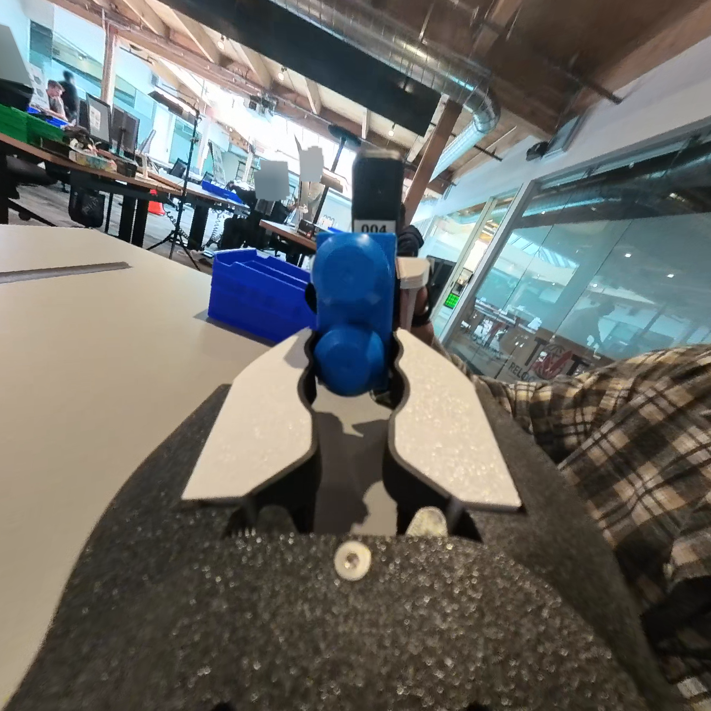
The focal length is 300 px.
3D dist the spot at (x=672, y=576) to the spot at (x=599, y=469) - 10.1 cm
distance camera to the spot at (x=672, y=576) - 23.1 cm
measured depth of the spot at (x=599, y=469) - 31.7 cm
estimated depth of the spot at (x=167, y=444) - 7.2 cm
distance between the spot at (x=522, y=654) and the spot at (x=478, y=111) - 430.1 cm
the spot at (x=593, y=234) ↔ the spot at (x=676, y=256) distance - 80.0 cm
